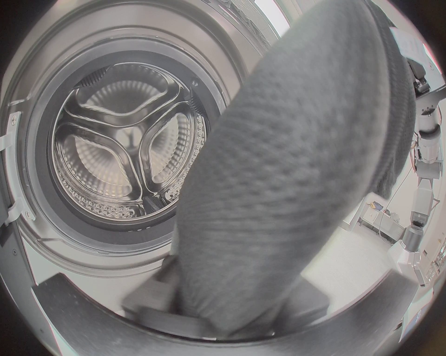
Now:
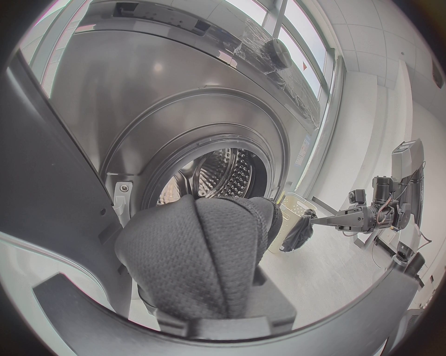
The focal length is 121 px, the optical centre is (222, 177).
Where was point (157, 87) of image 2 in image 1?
out of view
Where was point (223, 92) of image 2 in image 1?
out of view
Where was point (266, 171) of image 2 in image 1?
[218, 108]
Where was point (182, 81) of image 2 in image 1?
out of view
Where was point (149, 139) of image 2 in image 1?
out of view
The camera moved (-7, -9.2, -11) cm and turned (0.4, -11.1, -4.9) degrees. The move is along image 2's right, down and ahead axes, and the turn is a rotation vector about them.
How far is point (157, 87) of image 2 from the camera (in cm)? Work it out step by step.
In image 1: out of view, so can't triangulate
Depth by eye: about 10.3 cm
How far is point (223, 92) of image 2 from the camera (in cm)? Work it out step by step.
In image 1: out of view, so can't triangulate
Depth by eye: about 14.5 cm
